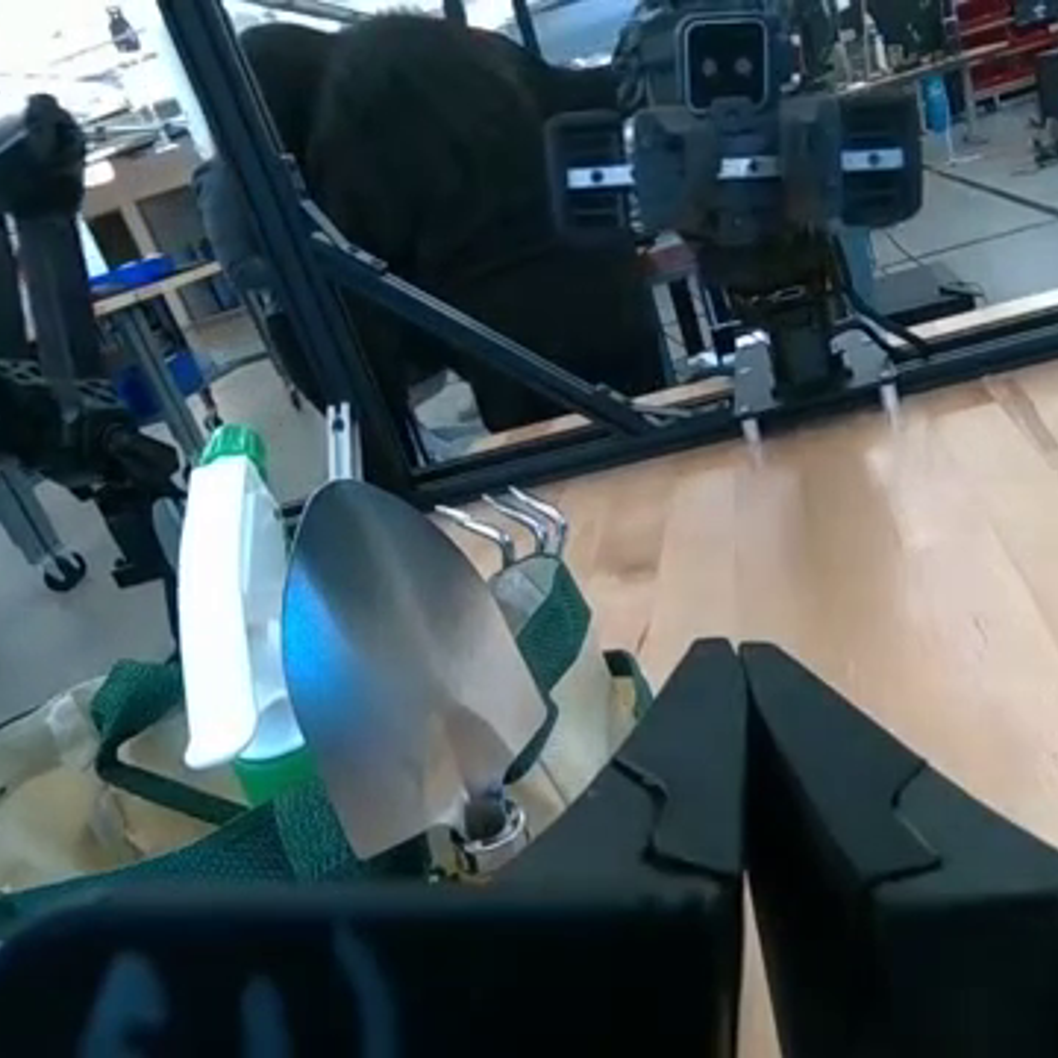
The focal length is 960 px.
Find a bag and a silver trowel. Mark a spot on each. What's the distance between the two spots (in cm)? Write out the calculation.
Bag: pixel (66, 812), depth ≈ 26.7 cm
Silver trowel: pixel (418, 706), depth ≈ 17.6 cm
Gap in the image plane ≈ 13.2 cm
Depth gap = 26.7 - 17.6 = 9.1 cm
Straight-line distance = sqrt(gap in the image plane^2 + depth gap^2) = sqrt(13.2^2 + 9.1^2) = 16.0 cm
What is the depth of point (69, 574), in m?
3.868
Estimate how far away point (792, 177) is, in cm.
47.9
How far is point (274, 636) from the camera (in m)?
0.202
